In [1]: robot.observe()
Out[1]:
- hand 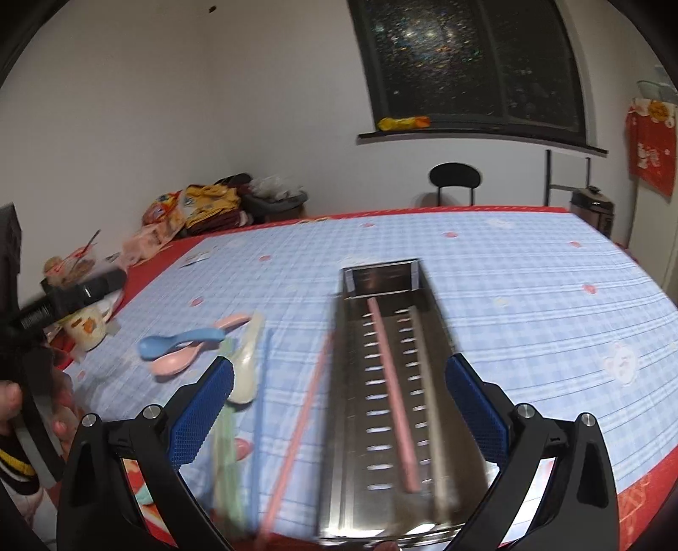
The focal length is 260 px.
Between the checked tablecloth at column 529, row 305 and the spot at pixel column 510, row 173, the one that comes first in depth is the checked tablecloth at column 529, row 305.
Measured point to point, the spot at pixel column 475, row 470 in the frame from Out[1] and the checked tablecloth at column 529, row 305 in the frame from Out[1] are 0.211 m apart.
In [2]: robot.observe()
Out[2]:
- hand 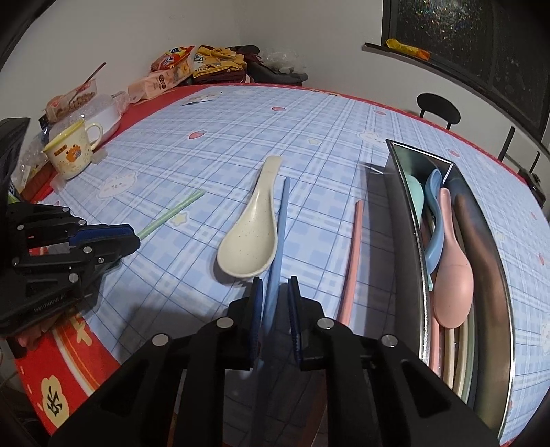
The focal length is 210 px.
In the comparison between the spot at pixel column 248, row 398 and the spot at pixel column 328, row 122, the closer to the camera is the spot at pixel column 248, row 398.
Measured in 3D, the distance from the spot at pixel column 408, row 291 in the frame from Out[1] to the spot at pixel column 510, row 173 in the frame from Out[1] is 1.249 m.
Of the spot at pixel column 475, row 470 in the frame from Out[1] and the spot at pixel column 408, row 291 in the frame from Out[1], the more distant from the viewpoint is the spot at pixel column 408, row 291 in the frame from Out[1].
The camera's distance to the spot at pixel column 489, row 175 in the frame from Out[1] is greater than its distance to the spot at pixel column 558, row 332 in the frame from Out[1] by 0.901 m.
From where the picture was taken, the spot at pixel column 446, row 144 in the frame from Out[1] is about 1.081 m away.
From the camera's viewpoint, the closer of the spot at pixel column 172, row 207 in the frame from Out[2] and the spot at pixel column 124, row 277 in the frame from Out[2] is the spot at pixel column 124, row 277 in the frame from Out[2].
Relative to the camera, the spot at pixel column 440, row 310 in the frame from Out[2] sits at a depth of 0.101 m.
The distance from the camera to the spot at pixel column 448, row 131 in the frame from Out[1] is 1.034 m.
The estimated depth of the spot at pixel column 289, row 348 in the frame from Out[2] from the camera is 0.107 m.
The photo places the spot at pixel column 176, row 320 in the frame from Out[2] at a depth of 0.117 m.
